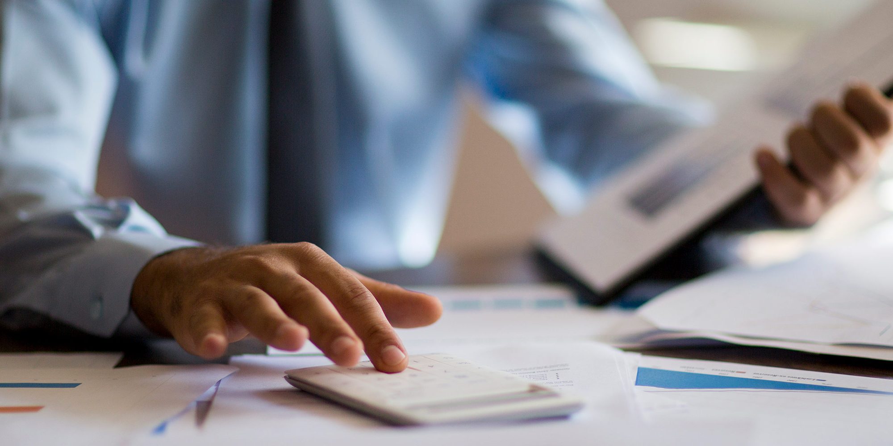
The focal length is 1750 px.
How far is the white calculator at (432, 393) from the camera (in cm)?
131.4
